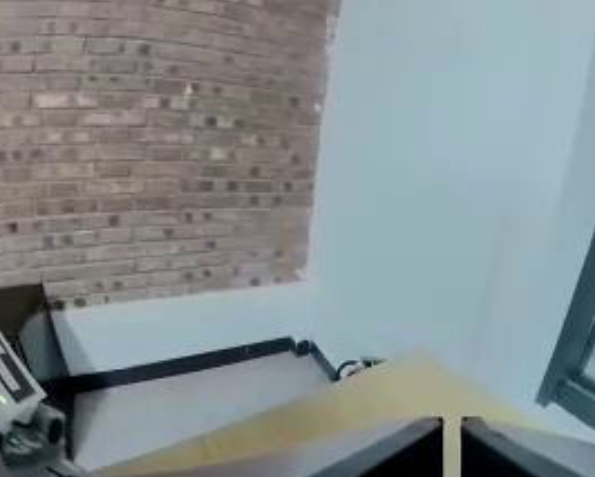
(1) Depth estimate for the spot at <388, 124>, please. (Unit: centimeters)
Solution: Its depth is about 98.7 cm.
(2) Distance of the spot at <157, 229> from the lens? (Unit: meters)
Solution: Depth: 1.404 m.
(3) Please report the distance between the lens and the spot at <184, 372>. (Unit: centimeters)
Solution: 154.9 cm or so.
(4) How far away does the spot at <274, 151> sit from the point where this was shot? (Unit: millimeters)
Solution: It's roughly 1470 mm from the lens.
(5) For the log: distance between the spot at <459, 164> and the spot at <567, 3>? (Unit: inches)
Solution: 16.4 in
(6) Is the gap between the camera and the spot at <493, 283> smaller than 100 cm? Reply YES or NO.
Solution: YES
